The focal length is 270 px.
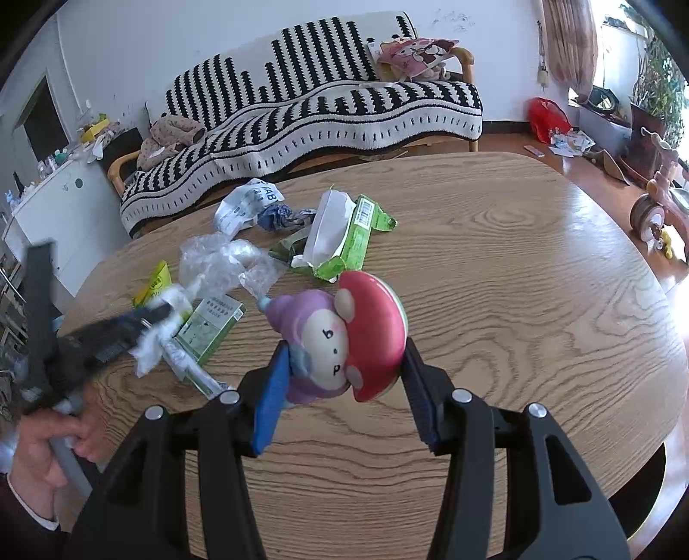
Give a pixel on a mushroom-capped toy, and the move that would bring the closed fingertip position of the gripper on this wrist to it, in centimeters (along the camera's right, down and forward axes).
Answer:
[340,340], offset (-0.3, -1.2, -1.9)

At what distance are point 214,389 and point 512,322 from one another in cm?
26.0

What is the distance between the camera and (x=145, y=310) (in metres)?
0.189

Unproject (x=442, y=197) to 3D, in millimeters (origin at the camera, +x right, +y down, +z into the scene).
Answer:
(128, -111, 319)

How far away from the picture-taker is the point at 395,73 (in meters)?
0.909

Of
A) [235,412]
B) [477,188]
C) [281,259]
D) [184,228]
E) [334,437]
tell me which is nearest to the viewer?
[235,412]

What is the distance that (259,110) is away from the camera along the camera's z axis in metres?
1.072

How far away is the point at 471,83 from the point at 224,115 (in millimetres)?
1195

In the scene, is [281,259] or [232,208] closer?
[281,259]

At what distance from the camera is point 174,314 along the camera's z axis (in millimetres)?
219

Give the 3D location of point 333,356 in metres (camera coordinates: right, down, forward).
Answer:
(-0.005, 0.031, 0.109)

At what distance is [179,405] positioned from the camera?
0.653ft

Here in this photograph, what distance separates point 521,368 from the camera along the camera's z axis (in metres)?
0.162

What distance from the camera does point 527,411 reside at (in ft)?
0.202

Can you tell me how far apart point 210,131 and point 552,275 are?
58.15 inches

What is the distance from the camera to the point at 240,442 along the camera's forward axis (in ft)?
0.193

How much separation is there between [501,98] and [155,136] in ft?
7.317

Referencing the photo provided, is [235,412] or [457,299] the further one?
[457,299]
